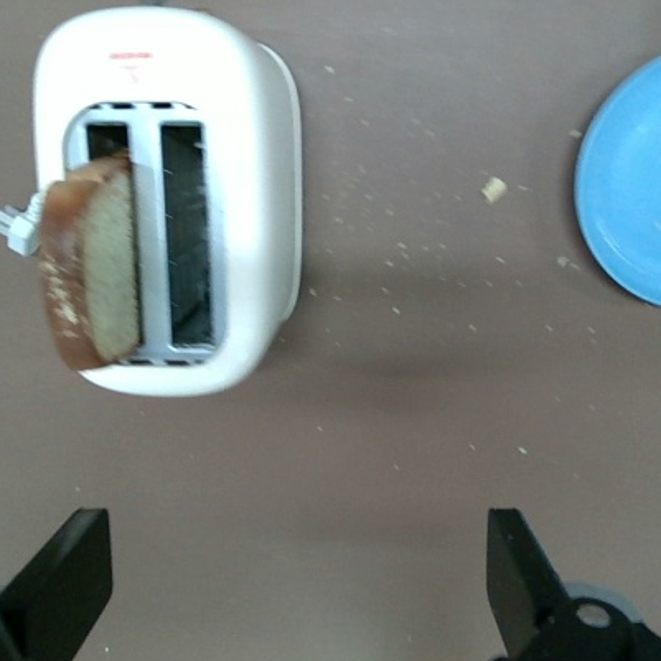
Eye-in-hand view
What horizontal-and-vertical displacement aligns the gripper with the toaster at (257, 208) (cm)?
Answer:
3.7 cm left, 8.5 cm up
How much more forward travel do the fingers need to be level with the toaster at (257, 208) (cm)?
Answer:
20.2 cm
